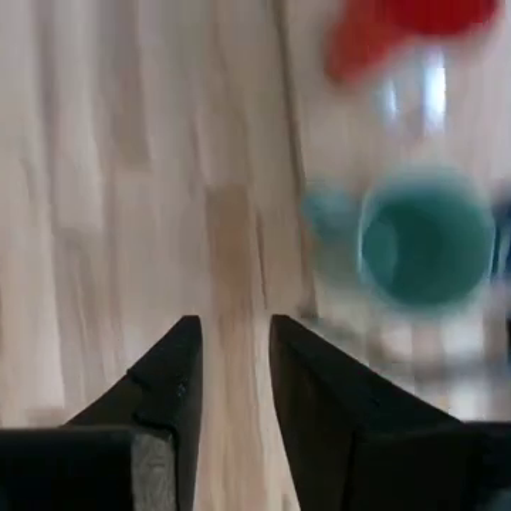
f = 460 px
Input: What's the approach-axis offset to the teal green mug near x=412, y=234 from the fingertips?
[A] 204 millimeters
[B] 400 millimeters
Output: [A]
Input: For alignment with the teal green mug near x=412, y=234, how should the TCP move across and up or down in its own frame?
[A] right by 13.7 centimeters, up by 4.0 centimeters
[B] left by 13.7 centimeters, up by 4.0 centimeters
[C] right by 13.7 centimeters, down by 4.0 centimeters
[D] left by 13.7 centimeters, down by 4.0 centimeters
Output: [C]
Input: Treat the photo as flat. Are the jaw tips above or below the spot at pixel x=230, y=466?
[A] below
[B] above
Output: [B]
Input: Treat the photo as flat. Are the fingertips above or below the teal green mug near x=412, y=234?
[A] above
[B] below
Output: [B]
